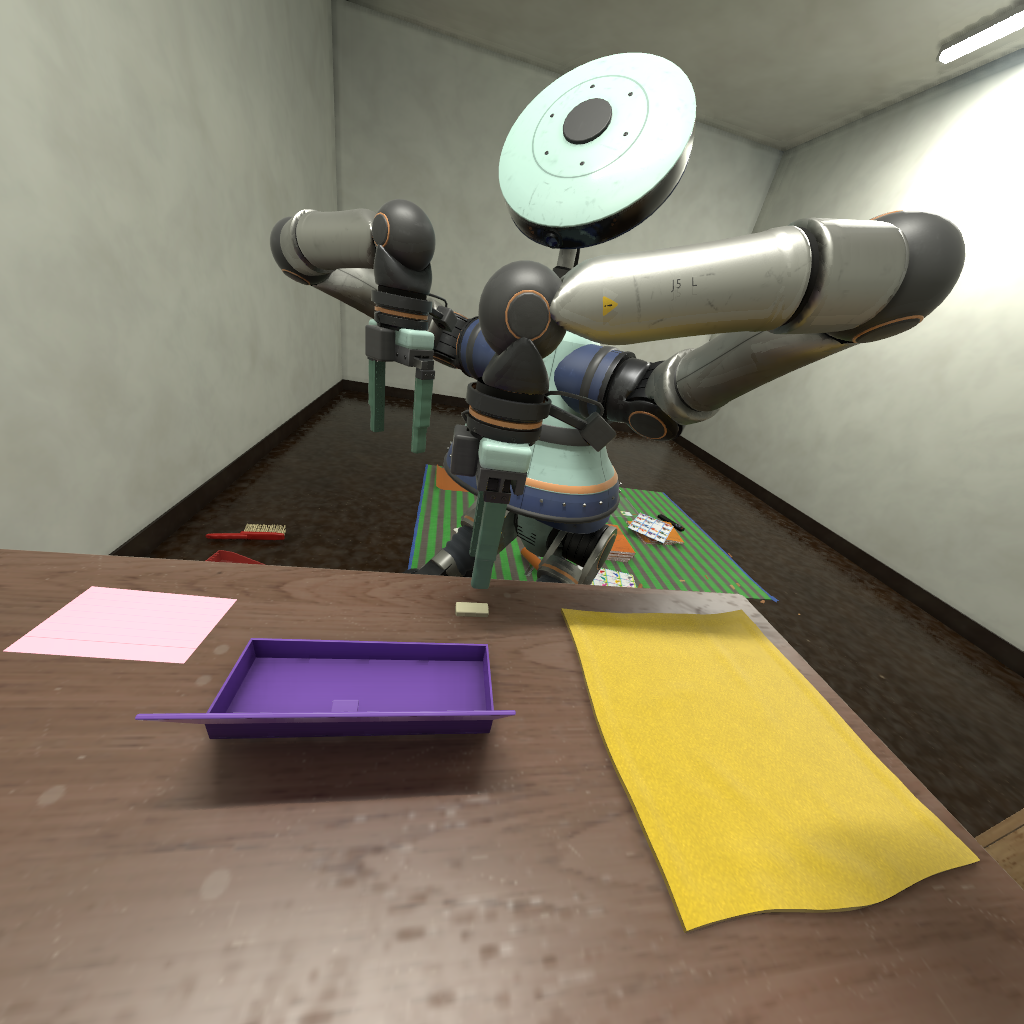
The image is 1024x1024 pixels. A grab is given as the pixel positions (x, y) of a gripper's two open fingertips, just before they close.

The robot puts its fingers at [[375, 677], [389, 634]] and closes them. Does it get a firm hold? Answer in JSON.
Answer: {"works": true}

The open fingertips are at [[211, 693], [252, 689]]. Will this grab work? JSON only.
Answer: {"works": true}

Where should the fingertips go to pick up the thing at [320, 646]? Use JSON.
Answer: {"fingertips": [[360, 676], [371, 634]]}

